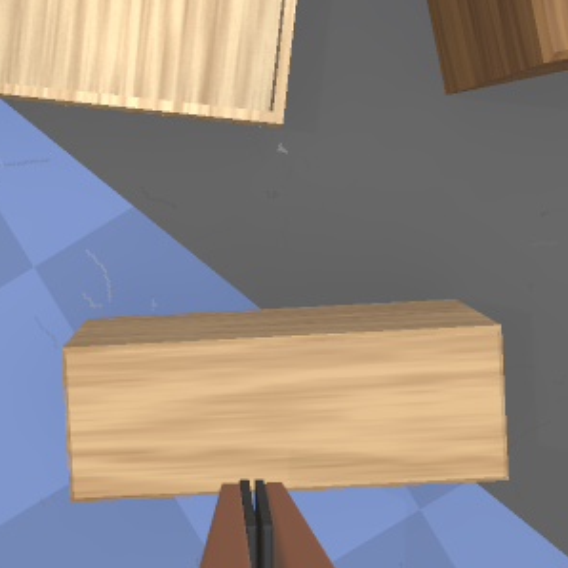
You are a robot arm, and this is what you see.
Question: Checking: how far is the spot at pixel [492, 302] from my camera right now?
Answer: 236 mm.

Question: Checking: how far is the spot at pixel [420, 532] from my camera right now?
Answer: 244 mm.

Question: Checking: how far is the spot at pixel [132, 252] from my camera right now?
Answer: 229 mm.

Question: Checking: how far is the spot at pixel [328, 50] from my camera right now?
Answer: 225 mm.

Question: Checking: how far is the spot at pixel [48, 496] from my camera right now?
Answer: 236 mm.

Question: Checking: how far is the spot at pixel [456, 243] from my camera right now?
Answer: 234 mm.

